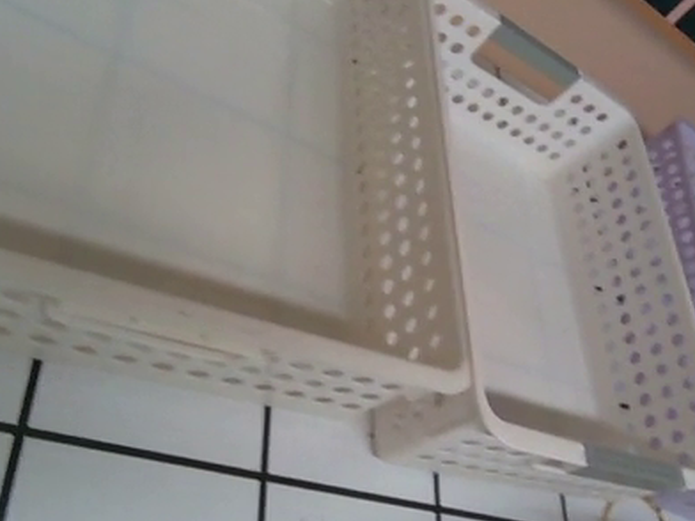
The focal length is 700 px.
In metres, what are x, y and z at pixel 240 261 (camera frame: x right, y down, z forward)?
(-0.052, 0.001, 0.347)

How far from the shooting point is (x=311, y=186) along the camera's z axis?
400 millimetres

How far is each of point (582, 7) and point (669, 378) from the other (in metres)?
0.323

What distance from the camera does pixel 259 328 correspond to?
238mm

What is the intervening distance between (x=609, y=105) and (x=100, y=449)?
42.1 centimetres

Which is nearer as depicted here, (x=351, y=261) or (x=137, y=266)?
(x=137, y=266)

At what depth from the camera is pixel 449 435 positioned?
0.958ft

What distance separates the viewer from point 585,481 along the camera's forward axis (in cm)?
36.2

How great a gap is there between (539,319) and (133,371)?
0.289 meters

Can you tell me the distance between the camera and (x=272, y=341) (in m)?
0.240

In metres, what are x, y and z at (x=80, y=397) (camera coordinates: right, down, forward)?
(-0.103, 0.054, 0.273)

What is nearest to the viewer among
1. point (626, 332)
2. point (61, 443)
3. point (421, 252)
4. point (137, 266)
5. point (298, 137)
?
point (61, 443)

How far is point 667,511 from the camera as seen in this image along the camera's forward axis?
45.6 cm

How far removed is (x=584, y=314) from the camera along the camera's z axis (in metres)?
0.495

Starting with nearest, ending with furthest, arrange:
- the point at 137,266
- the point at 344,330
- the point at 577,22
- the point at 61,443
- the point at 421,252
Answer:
the point at 61,443
the point at 137,266
the point at 421,252
the point at 344,330
the point at 577,22

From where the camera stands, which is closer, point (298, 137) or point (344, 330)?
point (344, 330)

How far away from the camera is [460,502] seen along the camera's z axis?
14.01 inches

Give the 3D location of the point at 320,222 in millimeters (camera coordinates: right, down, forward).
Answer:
(-15, -20, 391)

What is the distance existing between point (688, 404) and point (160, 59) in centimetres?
36.2

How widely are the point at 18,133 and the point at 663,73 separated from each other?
554 mm

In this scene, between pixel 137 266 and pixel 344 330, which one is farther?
pixel 344 330

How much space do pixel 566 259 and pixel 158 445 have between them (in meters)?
0.350

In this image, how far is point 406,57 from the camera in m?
0.406
